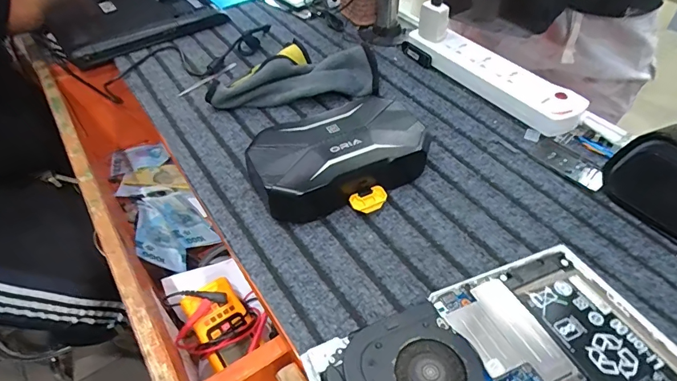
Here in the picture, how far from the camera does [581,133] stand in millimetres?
506

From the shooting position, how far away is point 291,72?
0.564m

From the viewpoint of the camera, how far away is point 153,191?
27.48 inches

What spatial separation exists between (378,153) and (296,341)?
0.194 meters

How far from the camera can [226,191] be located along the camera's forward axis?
0.460 m

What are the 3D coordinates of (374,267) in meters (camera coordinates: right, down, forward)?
(0.033, 0.071, 0.392)

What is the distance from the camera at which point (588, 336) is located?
315 millimetres

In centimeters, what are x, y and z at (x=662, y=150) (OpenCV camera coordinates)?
(29.4, -3.6, 38.8)

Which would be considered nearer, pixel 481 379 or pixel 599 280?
pixel 481 379

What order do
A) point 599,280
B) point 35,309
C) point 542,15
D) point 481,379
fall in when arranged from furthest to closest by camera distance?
1. point 542,15
2. point 35,309
3. point 599,280
4. point 481,379

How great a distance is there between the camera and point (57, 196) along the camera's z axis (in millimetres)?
766

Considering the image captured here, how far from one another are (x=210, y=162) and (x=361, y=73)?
0.775 ft

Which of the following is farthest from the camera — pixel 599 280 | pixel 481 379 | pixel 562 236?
pixel 562 236

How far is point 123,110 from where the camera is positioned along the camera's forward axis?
766mm

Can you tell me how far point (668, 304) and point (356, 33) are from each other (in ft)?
1.816

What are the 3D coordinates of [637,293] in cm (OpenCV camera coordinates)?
(25.7, 8.8, 36.7)

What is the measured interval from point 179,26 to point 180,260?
37.4cm

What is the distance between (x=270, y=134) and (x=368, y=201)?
0.126 meters

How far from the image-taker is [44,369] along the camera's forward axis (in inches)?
42.52

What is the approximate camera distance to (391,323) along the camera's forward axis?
0.329 m

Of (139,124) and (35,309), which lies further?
(139,124)

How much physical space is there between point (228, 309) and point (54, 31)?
2.218 feet

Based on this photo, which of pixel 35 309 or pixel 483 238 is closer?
pixel 483 238
